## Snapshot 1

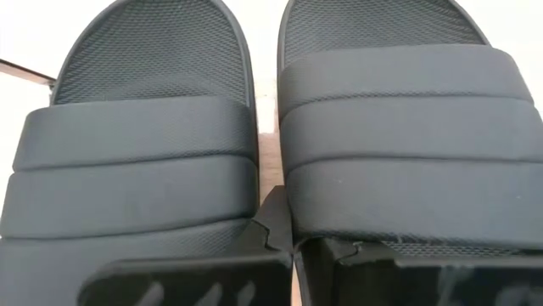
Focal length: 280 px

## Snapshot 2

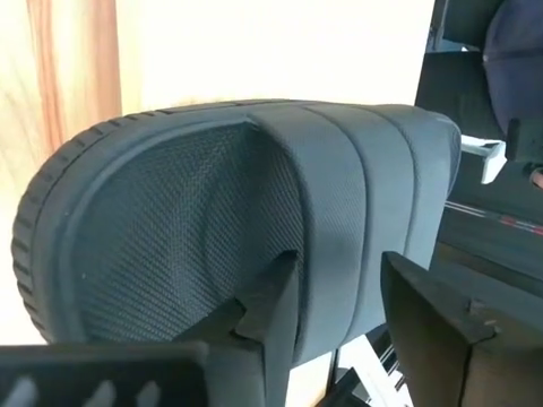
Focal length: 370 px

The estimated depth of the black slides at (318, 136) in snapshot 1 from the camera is 82 mm.
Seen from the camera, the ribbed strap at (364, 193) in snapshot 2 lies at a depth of 110 mm.
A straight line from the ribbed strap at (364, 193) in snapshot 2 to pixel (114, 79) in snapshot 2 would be 102 mm long.
